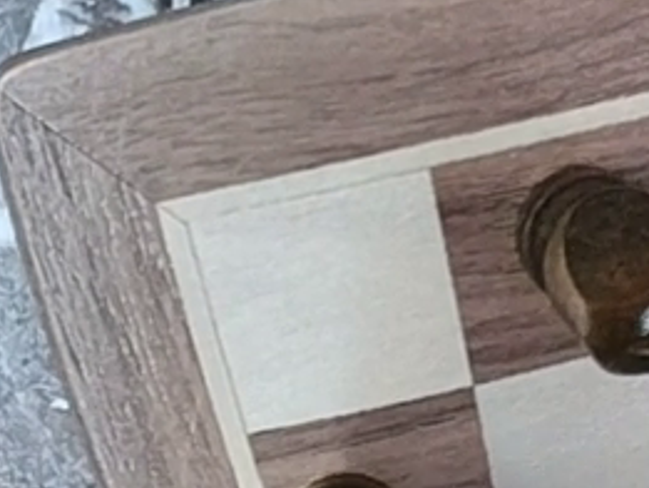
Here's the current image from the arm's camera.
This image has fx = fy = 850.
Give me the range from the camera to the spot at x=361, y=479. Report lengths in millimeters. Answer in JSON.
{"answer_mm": 114}
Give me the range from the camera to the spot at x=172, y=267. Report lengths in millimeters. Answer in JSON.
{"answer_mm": 107}
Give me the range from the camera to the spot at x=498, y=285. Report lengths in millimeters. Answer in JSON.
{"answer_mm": 107}
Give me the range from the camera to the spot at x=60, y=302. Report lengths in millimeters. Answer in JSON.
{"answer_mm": 108}
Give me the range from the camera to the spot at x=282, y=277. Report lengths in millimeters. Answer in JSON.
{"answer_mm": 107}
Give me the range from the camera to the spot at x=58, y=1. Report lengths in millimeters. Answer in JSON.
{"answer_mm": 122}
